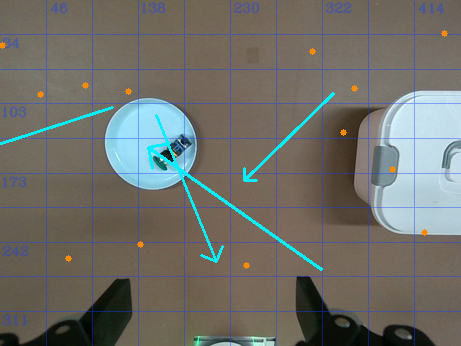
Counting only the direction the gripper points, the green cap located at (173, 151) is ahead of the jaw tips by sixteen inches.
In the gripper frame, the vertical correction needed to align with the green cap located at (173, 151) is three inches up.
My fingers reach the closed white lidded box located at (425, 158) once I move thirteen inches to the right, three inches up and eleven inches forward.
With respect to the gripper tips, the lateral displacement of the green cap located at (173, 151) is four inches to the left.
